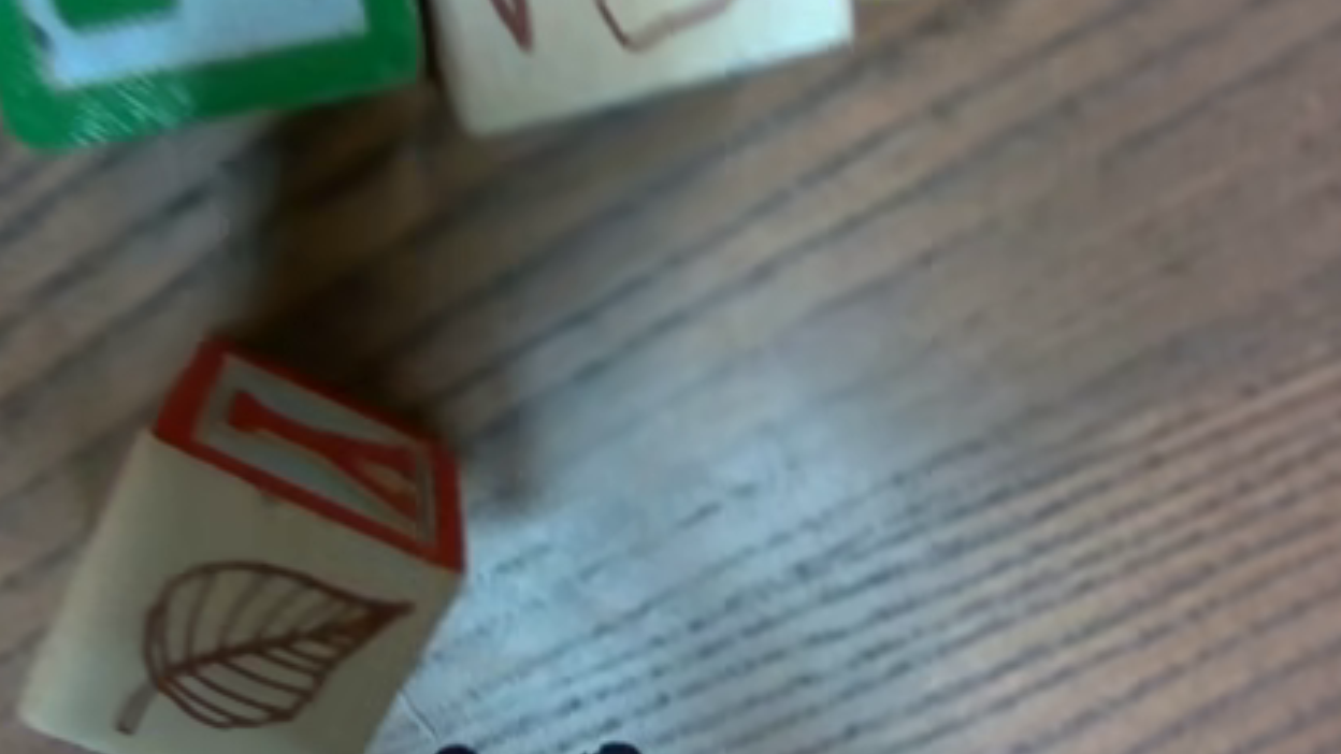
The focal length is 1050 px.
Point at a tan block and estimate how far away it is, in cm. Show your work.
Location: (265, 581)
Edge pixels: (101, 522), (411, 667)
Span in pixels = sqrt((411 - 101)^2 + (667 - 522)^2) = 342 px
True span: about 2.8 cm
Distance = focal length * true span / span in pixels = 1050 * 2.8 / 342 = 8.6 cm
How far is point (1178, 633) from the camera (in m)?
0.14
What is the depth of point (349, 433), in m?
0.10
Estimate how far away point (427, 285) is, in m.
0.11
